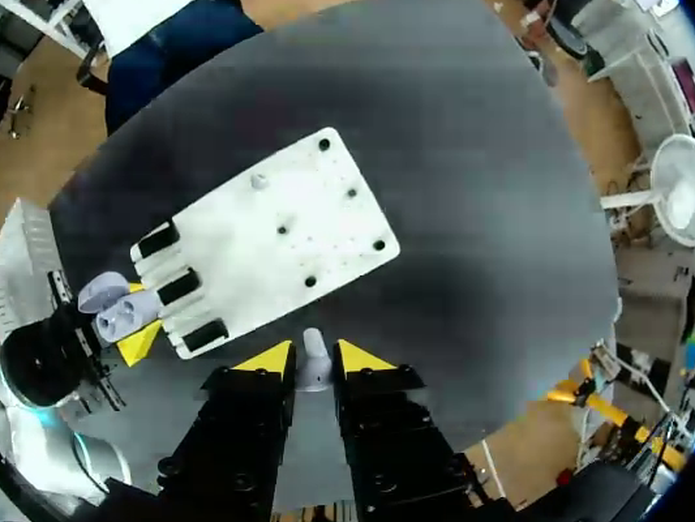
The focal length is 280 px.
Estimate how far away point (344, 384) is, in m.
0.09
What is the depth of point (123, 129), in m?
0.30
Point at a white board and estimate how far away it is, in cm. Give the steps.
Position in the image: (294, 229)
Endpoints: (227, 183), (294, 309)
Apparent size = √((294 − 227)² + (309 − 183)²) = 143 px
Actual size ≈ 15.9 cm
Distance = focal length × actual size / apparent size = 280 × 15.9 / 143 = 31.1 cm
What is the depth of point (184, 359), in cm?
30.4
